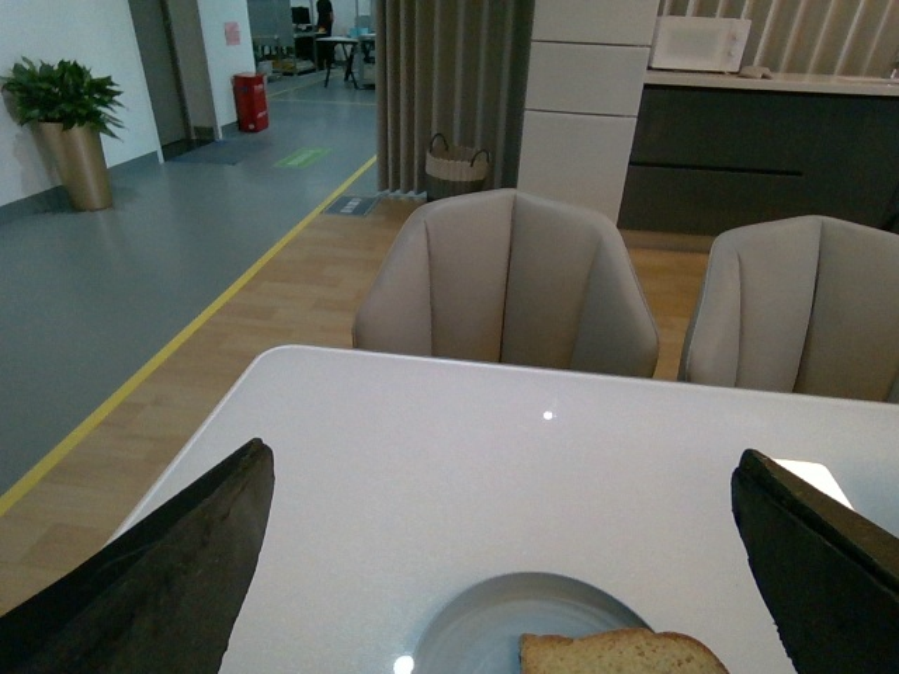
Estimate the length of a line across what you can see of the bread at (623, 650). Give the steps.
Real span ≈ 13.2 cm
Endpoints: (520, 650), (710, 650)
Apparent span = 710 - 520 = 190 px
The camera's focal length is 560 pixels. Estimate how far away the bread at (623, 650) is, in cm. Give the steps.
Depth = focal length × real span / apparent span = 560 × 13.2 / 190 = 38.9 cm
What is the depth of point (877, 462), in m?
0.641
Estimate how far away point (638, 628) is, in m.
0.406
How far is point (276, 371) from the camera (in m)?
0.789
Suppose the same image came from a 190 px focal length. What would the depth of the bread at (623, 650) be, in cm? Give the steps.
Depth = focal length × real span / apparent span = 190 × 13.2 / 190 = 13.2 cm
